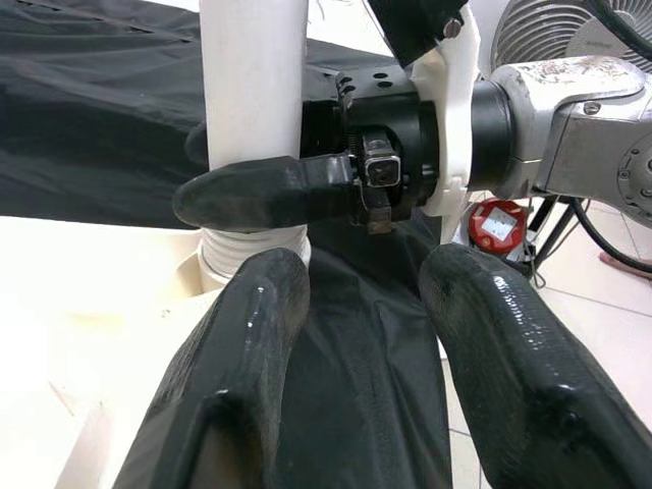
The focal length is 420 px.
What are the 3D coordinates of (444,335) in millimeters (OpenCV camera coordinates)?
(24, 20, 89)

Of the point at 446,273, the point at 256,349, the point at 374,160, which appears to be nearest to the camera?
the point at 256,349

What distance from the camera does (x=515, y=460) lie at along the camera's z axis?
0.201 feet

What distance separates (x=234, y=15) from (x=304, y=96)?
0.133 feet

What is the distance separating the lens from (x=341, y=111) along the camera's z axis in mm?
153

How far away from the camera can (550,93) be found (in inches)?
6.08

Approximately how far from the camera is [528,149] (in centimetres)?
15.9

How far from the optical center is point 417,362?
0.226 meters

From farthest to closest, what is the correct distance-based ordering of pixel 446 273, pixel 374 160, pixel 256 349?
pixel 374 160 → pixel 446 273 → pixel 256 349

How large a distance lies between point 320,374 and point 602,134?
15.9 centimetres

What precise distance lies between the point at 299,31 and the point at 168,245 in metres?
0.132

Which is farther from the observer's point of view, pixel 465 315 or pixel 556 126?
pixel 556 126

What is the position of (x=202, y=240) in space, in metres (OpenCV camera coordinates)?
(-0.059, -0.001, 0.185)

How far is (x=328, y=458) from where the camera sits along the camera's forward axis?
176 mm

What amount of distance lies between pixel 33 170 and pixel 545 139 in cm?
30.1

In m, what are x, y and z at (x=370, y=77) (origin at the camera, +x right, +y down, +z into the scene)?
(0.014, -0.063, 0.159)

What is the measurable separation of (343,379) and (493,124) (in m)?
0.135

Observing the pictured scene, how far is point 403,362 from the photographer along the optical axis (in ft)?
0.727

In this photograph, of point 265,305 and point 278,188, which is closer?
point 265,305

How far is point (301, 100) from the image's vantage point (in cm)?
15.1

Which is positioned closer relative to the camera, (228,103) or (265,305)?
(265,305)

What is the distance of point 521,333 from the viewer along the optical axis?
62 millimetres

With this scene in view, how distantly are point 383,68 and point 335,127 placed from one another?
0.104 ft
